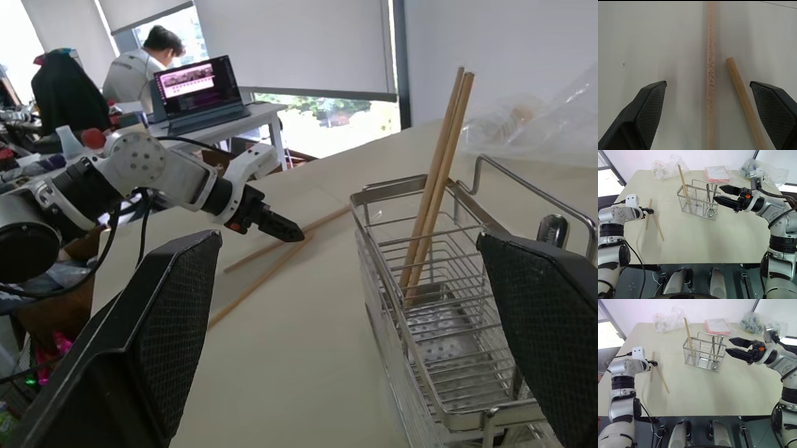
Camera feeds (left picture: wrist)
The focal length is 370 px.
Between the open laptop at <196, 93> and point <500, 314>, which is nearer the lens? The closer one is point <500, 314>.
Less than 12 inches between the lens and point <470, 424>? Yes
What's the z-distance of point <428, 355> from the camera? Looks like 31.0 centimetres.
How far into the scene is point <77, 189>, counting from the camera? Roughly 35.4 centimetres from the viewpoint.
